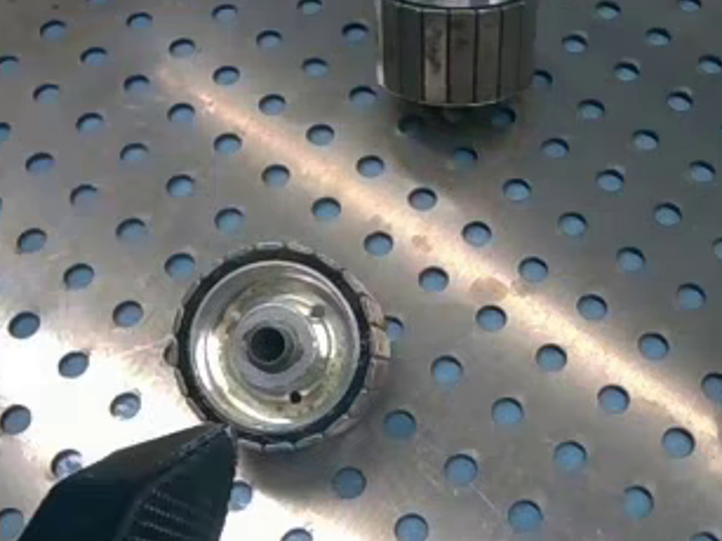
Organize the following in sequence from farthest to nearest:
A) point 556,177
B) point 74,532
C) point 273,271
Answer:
1. point 556,177
2. point 273,271
3. point 74,532

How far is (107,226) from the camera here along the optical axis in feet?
0.739

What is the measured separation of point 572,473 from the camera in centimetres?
18.8

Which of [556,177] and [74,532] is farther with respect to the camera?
[556,177]

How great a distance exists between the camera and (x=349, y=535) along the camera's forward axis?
184 millimetres

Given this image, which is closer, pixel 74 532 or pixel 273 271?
pixel 74 532

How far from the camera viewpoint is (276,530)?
0.186 meters

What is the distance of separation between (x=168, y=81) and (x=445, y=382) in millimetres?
110

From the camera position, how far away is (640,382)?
0.649 feet

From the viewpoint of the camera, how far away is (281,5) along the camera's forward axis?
26.2cm

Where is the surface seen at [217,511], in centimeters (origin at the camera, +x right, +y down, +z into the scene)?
(-1.5, 2.5, 9.8)

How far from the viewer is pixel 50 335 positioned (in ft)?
0.693

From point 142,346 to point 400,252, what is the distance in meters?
0.062

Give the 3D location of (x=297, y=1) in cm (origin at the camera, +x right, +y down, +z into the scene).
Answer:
(-1.7, -7.3, 26.3)

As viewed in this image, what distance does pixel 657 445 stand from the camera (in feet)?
0.623

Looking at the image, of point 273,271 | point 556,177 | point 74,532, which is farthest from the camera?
point 556,177

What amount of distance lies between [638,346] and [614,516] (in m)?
0.040

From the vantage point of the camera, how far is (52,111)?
0.803ft

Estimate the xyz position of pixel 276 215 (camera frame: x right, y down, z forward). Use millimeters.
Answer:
(-20, -13, 225)

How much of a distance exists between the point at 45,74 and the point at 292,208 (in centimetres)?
7.8

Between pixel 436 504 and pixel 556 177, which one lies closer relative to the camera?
pixel 436 504

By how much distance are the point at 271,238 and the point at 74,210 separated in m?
0.048

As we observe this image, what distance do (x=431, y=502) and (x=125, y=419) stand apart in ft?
0.220
